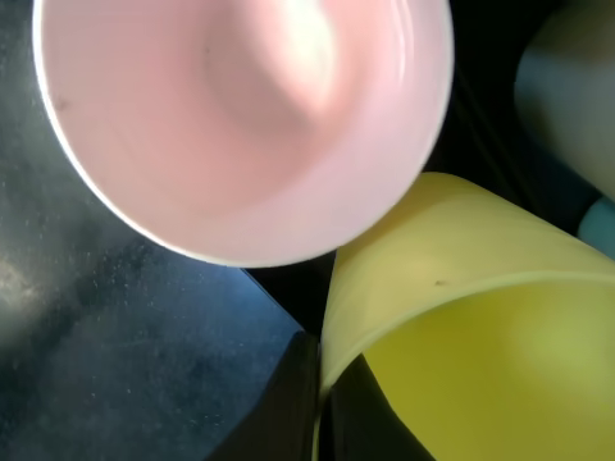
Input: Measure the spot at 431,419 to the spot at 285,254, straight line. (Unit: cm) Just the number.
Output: 7.2
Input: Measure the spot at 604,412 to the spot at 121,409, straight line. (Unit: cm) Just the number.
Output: 20.8
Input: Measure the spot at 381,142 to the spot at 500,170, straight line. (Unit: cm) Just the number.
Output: 10.3
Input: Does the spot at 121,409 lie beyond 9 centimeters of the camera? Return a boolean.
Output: true
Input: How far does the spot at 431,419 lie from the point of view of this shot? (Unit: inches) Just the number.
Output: 4.8
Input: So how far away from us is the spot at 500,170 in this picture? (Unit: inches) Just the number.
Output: 7.0
